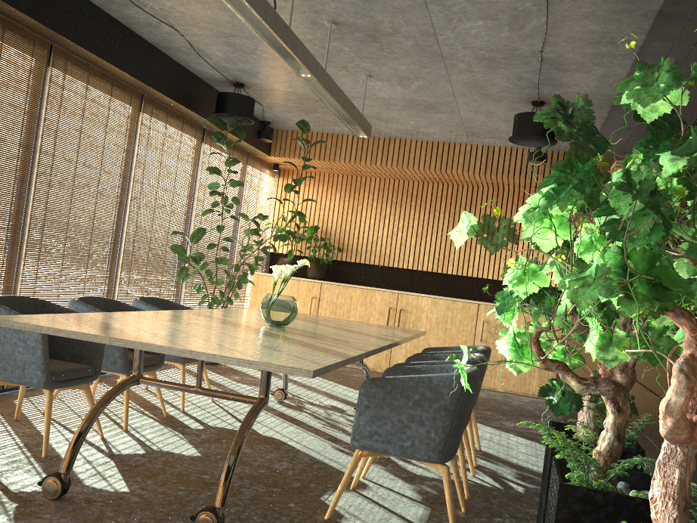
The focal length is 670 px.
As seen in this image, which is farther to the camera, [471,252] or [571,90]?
[471,252]

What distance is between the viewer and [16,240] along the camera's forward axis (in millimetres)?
5754

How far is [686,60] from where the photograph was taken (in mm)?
3506

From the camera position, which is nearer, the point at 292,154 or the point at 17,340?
the point at 17,340

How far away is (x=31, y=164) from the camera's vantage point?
5835 mm

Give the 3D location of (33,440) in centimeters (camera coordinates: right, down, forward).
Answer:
(-214, 122, 459)

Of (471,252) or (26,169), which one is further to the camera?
(471,252)

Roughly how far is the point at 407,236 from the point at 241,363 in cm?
809

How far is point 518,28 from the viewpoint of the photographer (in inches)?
207

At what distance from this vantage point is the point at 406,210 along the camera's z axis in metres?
10.9

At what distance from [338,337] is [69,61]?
3628mm

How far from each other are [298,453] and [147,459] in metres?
1.16

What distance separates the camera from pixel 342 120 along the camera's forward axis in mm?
6545

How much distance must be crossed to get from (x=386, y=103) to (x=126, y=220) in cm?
328

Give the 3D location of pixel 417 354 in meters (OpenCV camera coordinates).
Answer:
(0.57, 0.76, 5.48)

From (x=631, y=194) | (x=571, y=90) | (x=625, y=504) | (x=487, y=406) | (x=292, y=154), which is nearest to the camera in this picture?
(x=631, y=194)

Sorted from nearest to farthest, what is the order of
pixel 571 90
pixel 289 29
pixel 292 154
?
1. pixel 289 29
2. pixel 571 90
3. pixel 292 154

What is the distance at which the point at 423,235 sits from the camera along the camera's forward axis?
10.8m

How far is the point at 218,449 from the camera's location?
493 cm

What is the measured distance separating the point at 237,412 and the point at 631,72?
461cm

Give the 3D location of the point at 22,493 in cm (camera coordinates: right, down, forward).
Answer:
(-174, 124, 361)

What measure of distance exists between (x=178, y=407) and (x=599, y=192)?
17.6ft

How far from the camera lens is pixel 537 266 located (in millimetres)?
1484
